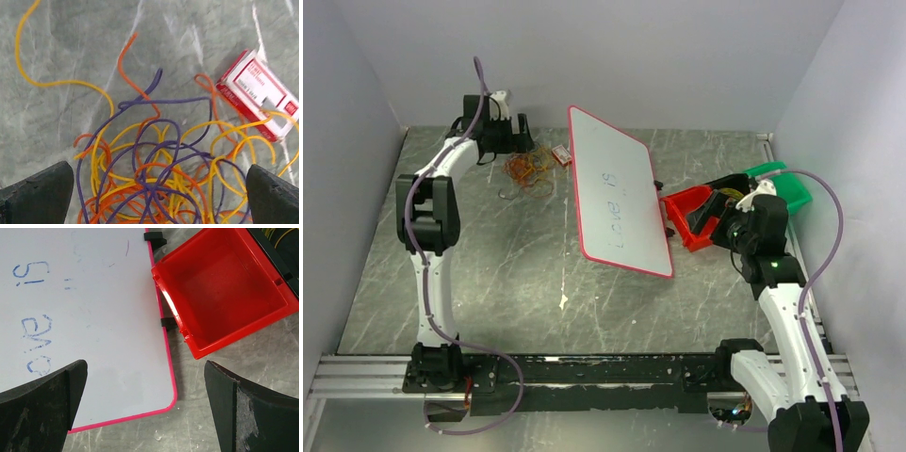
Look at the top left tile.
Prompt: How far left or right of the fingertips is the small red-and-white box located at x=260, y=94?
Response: 76 mm to the right.

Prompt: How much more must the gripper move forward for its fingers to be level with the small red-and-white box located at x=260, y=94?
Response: Roughly 93 mm.

